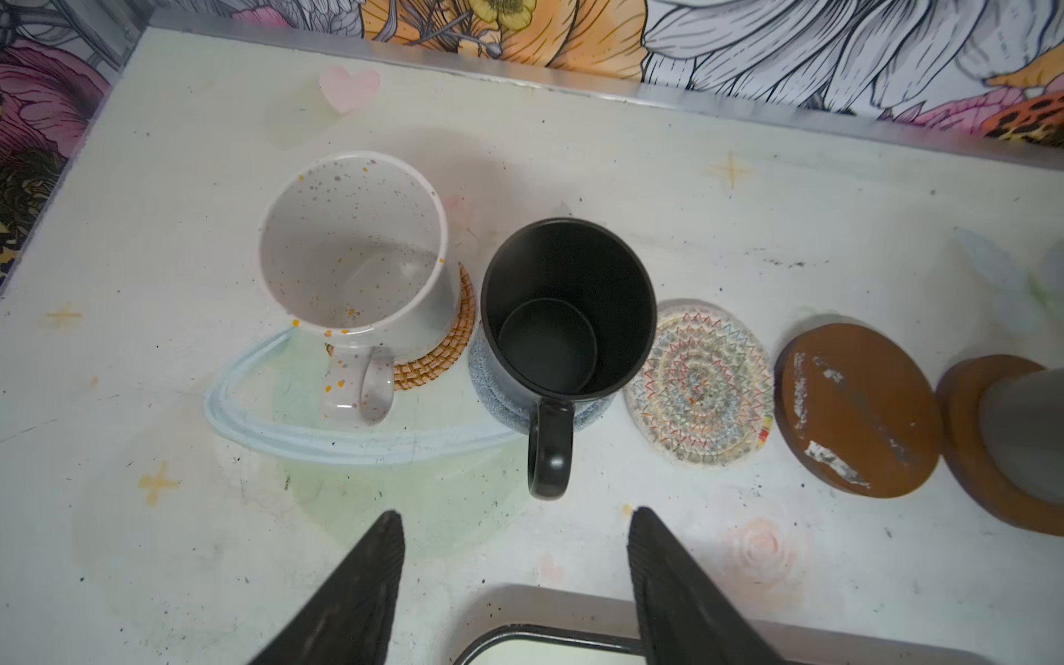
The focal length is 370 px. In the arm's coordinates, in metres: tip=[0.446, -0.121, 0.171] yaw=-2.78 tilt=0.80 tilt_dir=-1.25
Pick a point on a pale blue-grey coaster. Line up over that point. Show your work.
Pale blue-grey coaster: at (489, 397)
Spot straight below the gripper: (504, 490)
Offset right in the picture ≈ -0.010 m
Offset up in the picture ≈ 0.054 m
Picture right, in the arm's axes = (cos(yaw), sin(yaw)) = (cos(-2.78), sin(-2.78)) = (-0.935, -0.354)
Picture up, in the arm's axes = (-sin(yaw), cos(yaw)) = (0.354, -0.935)
Move = offset right * picture right + offset up * picture up = -0.010 * (-0.935, -0.354) + 0.054 * (0.354, -0.935) = (0.028, -0.047) m
Goal = tip + move = (0.446, -0.121) + (0.028, -0.047) = (0.474, -0.168) m
Distance to move = sqrt(0.028^2 + (-0.047)^2) = 0.055 m
Already lined up (within 0.02 m)? 0.055 >= 0.02, so no
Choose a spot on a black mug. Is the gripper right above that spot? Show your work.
Black mug: at (567, 311)
Spot straight below the gripper: (504, 490)
Offset right in the picture ≈ 0.044 m
Offset up in the picture ≈ 0.112 m
Picture right, in the arm's axes = (cos(yaw), sin(yaw)) = (cos(-2.78), sin(-2.78)) = (-0.935, -0.354)
Picture up, in the arm's axes = (-sin(yaw), cos(yaw)) = (0.354, -0.935)
Move = offset right * picture right + offset up * picture up = 0.044 * (-0.935, -0.354) + 0.112 * (0.354, -0.935) = (-0.001, -0.120) m
Goal = tip + move = (0.446, -0.121) + (-0.001, -0.120) = (0.445, -0.241) m
Distance to move = sqrt((-0.001)^2 + (-0.120)^2) = 0.120 m
Lined up (within 0.02 m)? 0.120 >= 0.02, so no
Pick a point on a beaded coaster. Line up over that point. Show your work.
Beaded coaster: at (700, 383)
Spot straight below the gripper: (504, 490)
Offset right in the picture ≈ 0.135 m
Offset up in the picture ≈ 0.063 m
Picture right, in the arm's axes = (cos(yaw), sin(yaw)) = (cos(-2.78), sin(-2.78)) = (-0.935, -0.354)
Picture up, in the arm's axes = (-sin(yaw), cos(yaw)) = (0.354, -0.935)
Move = offset right * picture right + offset up * picture up = 0.135 * (-0.935, -0.354) + 0.063 * (0.354, -0.935) = (-0.104, -0.107) m
Goal = tip + move = (0.446, -0.121) + (-0.104, -0.107) = (0.342, -0.228) m
Distance to move = sqrt((-0.104)^2 + (-0.107)^2) = 0.149 m
Already lined up (within 0.02 m)? 0.149 >= 0.02, so no
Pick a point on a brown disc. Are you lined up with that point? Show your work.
Brown disc: at (858, 409)
Spot straight below the gripper: (504, 490)
Offset right in the picture ≈ 0.239 m
Offset up in the picture ≈ 0.046 m
Picture right, in the arm's axes = (cos(yaw), sin(yaw)) = (cos(-2.78), sin(-2.78)) = (-0.935, -0.354)
Picture up, in the arm's axes = (-sin(yaw), cos(yaw)) = (0.354, -0.935)
Move = offset right * picture right + offset up * picture up = 0.239 * (-0.935, -0.354) + 0.046 * (0.354, -0.935) = (-0.207, -0.128) m
Goal = tip + move = (0.446, -0.121) + (-0.207, -0.128) = (0.239, -0.249) m
Distance to move = sqrt((-0.207)^2 + (-0.128)^2) = 0.243 m
Lined up (within 0.02 m)? 0.243 >= 0.02, so no
